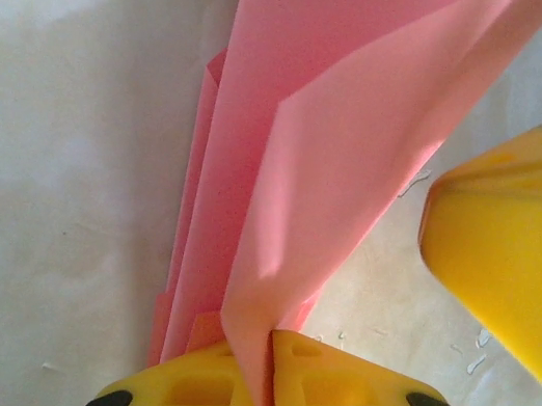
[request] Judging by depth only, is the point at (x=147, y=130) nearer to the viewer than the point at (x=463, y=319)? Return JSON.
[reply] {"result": true}
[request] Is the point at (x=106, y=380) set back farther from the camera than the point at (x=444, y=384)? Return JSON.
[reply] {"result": false}
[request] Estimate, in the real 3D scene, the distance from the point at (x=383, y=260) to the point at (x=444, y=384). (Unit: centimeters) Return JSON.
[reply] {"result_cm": 5.7}
